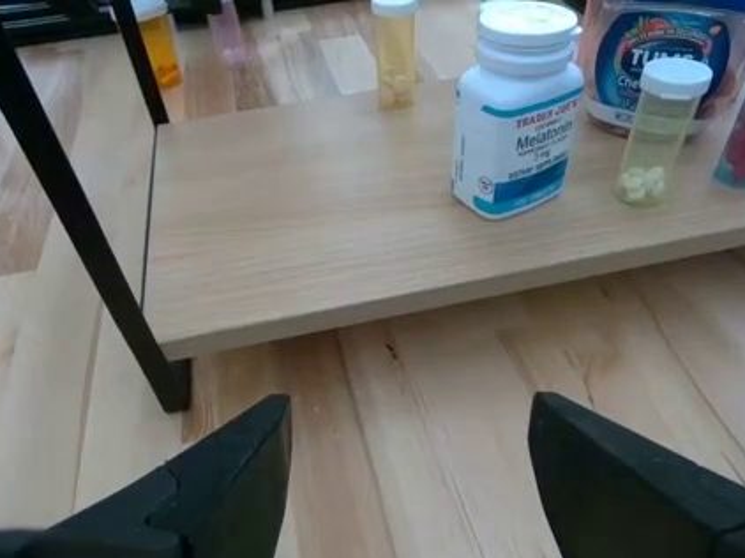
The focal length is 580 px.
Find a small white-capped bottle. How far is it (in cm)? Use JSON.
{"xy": [519, 90], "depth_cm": 23.4}
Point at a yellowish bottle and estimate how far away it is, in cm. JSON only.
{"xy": [394, 99], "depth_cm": 36.4}
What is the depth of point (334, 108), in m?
0.368
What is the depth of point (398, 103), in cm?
36.4
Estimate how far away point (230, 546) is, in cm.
7.4
